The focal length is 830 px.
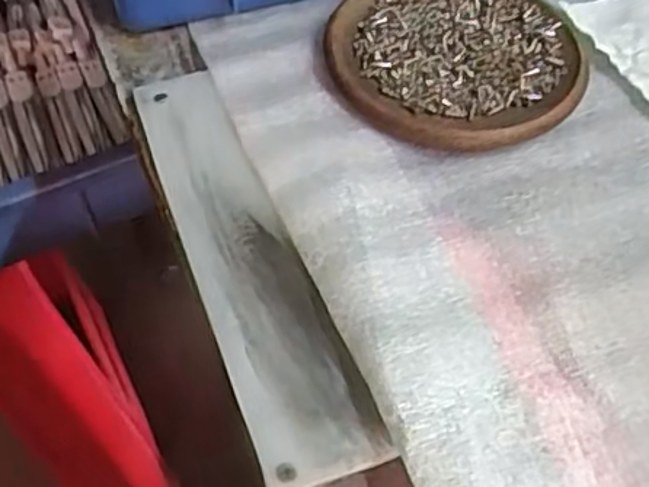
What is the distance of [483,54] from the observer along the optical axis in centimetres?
37.7

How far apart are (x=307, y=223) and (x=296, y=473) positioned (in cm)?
9.6

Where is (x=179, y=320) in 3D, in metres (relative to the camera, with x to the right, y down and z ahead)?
(-0.189, 0.100, 1.079)

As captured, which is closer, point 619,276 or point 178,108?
point 619,276

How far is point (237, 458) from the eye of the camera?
108.6 centimetres

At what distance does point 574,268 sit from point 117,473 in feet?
1.716

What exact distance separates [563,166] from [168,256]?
77.4cm

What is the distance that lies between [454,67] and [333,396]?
171 mm

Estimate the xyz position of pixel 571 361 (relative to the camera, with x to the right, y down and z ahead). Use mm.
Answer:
(86, 41, 288)

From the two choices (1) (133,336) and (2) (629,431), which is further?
(1) (133,336)

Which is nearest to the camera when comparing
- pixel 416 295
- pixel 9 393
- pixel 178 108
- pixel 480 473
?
pixel 480 473

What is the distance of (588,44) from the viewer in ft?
1.241

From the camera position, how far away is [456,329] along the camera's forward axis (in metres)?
0.288

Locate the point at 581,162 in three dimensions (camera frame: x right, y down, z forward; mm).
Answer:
(109, -34, 349)

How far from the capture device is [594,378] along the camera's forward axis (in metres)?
0.284

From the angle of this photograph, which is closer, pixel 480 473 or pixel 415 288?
pixel 480 473

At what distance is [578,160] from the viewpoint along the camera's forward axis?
34.9 centimetres

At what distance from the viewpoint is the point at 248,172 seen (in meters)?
0.338

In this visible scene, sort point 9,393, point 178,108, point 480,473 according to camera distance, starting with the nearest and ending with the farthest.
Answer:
point 480,473 < point 178,108 < point 9,393

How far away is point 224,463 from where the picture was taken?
1.081m

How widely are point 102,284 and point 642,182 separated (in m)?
0.836

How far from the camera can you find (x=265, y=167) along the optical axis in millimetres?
336

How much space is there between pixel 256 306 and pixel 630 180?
0.539 feet
